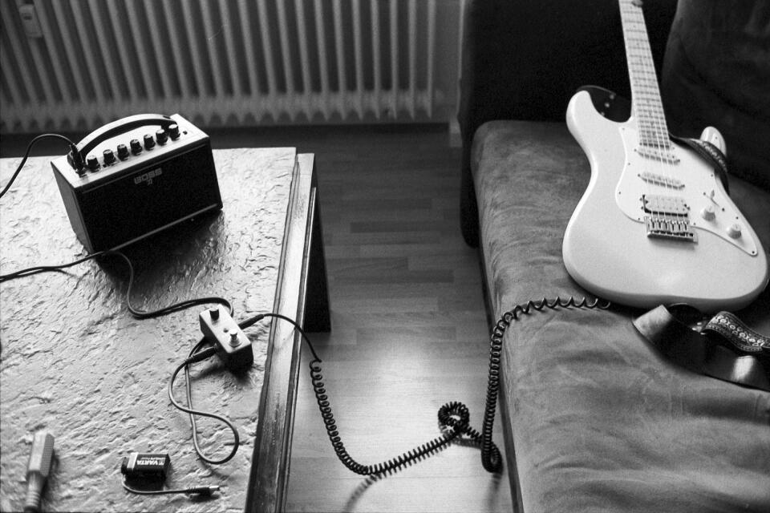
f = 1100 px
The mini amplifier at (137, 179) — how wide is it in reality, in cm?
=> The mini amplifier at (137, 179): about 21.7 cm.
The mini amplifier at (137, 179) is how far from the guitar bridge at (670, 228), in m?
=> Close to 0.786 m.
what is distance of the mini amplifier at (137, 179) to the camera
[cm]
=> Somewhere near 152.4 cm.
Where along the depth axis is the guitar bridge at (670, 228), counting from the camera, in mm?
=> Roughly 1664 mm.
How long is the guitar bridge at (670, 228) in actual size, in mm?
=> It comes to about 78 mm.
